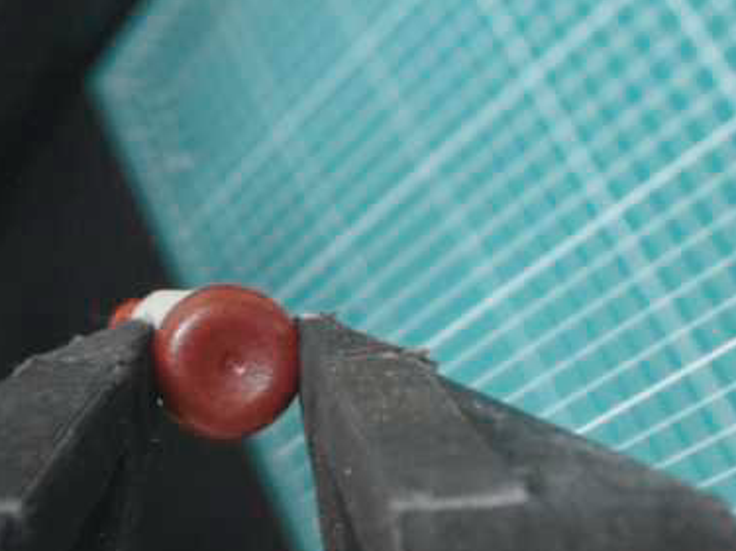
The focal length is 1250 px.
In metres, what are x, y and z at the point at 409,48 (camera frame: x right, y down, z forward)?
(0.014, -0.077, 0.428)

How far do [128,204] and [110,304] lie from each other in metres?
0.050

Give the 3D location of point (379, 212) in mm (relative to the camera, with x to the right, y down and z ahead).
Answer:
(4, -22, 446)

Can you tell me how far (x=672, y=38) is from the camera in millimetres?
360

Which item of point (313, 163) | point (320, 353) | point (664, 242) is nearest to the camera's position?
point (320, 353)

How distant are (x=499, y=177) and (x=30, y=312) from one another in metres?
0.305

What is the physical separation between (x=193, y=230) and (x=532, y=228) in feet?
0.571

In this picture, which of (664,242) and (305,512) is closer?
(664,242)

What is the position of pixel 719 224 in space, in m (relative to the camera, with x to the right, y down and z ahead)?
(0.097, -0.014, 0.356)

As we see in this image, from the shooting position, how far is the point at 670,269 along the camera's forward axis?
36.8 cm

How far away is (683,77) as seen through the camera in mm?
359

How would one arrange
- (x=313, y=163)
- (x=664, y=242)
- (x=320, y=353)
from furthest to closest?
(x=313, y=163) > (x=664, y=242) > (x=320, y=353)

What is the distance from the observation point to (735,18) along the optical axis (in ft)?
1.138

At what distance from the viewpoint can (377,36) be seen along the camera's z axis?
0.438 m

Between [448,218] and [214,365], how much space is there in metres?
0.281

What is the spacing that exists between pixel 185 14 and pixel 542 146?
0.186 metres

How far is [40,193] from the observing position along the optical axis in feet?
1.981

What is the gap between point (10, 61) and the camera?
568mm

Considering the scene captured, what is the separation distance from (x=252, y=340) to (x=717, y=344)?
23.8cm

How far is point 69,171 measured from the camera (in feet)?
1.913

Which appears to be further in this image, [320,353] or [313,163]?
[313,163]

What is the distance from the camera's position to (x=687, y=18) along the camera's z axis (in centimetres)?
35.6

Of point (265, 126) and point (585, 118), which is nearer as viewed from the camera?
point (585, 118)
